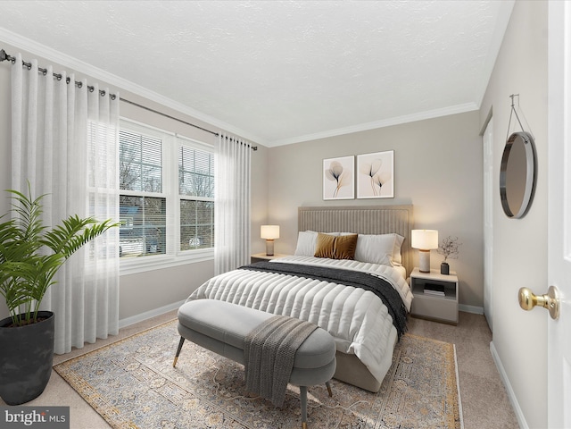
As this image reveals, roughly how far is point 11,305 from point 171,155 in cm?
220

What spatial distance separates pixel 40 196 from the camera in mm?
2236

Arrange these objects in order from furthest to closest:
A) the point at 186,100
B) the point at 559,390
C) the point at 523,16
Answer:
the point at 186,100
the point at 523,16
the point at 559,390

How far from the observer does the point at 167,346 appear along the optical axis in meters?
2.48

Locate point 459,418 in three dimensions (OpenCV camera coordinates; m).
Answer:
(1.07, 1.25, 1.61)

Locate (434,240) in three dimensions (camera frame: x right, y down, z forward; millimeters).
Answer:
(1816, 320, 3193)

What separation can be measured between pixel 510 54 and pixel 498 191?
37.9 inches

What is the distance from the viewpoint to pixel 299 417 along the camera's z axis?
5.31ft

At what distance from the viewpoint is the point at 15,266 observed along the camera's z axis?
1719 mm

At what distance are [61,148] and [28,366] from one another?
1739 mm

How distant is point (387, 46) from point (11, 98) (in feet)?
10.4

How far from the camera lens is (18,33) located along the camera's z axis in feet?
7.02

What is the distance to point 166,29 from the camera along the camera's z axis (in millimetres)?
2072

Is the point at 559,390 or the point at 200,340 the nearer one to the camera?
the point at 559,390

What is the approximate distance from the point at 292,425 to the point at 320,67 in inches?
112

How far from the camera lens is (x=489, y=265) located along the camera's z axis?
2924 mm

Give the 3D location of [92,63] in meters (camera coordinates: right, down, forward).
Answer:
(-1.86, -1.46, 2.53)

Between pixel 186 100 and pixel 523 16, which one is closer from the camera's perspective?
pixel 523 16

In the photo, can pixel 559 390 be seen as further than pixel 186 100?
No

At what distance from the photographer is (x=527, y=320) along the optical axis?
149 centimetres

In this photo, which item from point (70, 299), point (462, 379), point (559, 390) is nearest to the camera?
point (559, 390)

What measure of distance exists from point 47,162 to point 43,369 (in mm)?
1634

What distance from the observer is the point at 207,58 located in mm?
2434
